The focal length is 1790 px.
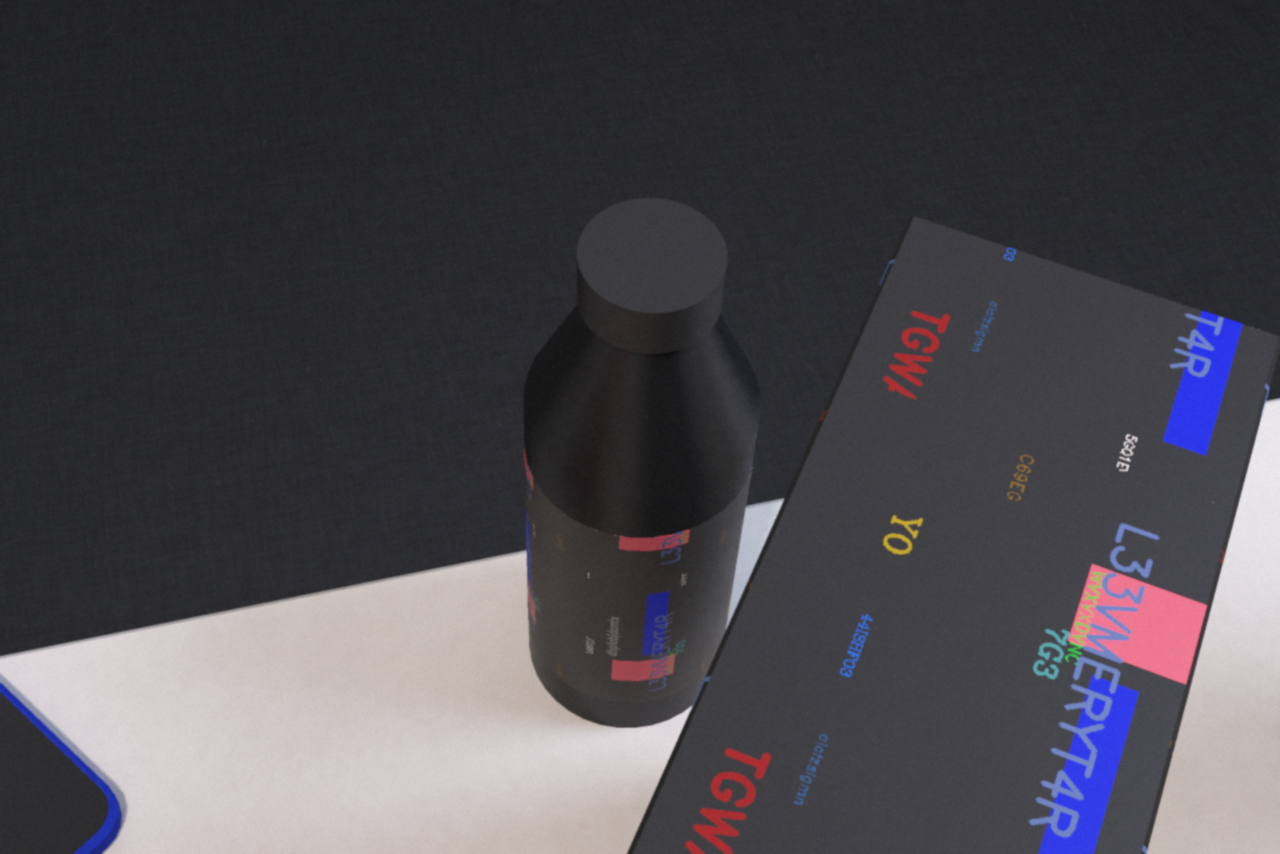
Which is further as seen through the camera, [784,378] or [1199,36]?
[1199,36]

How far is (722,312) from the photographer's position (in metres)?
1.388

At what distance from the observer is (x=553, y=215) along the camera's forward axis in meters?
1.439

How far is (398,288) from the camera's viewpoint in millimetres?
1389

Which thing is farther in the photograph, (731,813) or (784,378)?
(784,378)

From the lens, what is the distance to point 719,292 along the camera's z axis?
0.355 m

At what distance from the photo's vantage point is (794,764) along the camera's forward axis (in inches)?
9.27

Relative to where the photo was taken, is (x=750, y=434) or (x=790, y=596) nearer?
(x=790, y=596)

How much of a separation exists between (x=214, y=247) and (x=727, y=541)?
1066 mm

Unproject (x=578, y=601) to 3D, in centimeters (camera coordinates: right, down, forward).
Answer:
(-1.5, 4.1, 42.3)

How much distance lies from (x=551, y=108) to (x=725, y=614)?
43.51 inches

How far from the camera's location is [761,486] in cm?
129.6

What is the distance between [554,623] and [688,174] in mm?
1062

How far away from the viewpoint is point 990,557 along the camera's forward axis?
0.255 meters

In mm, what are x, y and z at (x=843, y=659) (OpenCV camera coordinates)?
(28, 32, 245)

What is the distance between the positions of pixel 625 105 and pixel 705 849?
1326 mm

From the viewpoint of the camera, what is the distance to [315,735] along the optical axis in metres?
0.467
